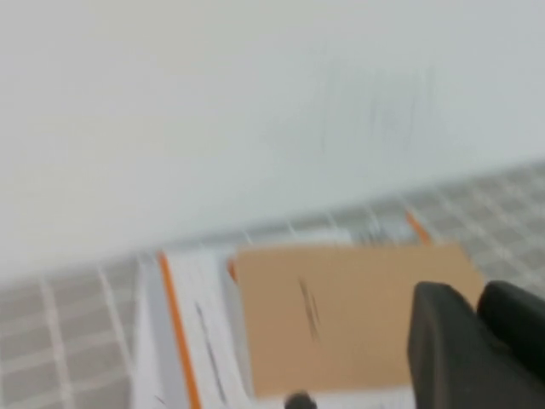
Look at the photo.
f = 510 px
[request] Is pixel (255, 111) more remote from the camera than pixel (65, 33)?
[a] Yes
[b] No
[reply] a
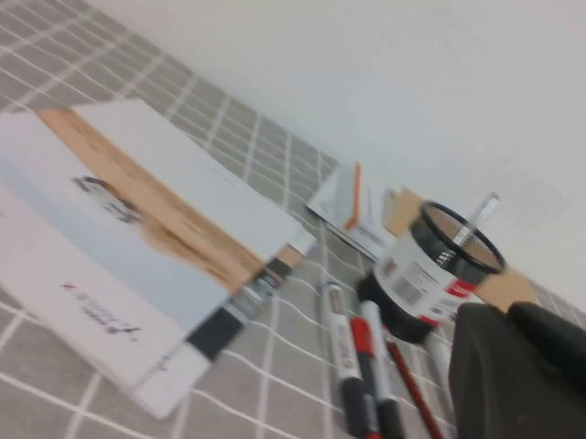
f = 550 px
[request] Is pixel (304, 343) more remote from the camera than pixel (406, 62)?
[a] Yes
[b] No
[reply] b
